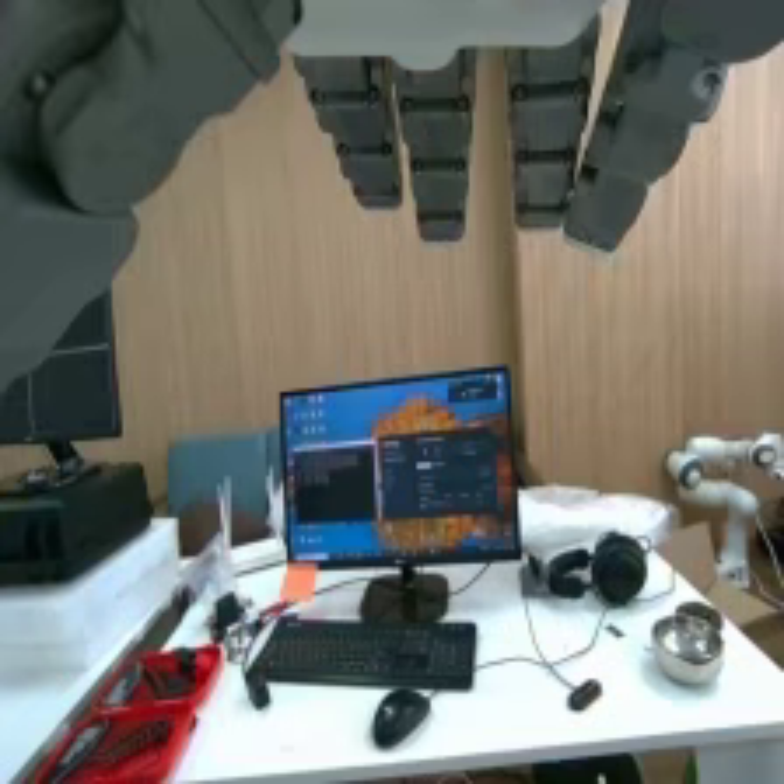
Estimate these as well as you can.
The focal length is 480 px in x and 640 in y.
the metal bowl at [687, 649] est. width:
10.5 cm
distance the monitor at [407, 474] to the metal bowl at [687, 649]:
58.7 cm
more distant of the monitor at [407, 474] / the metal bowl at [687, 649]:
the monitor
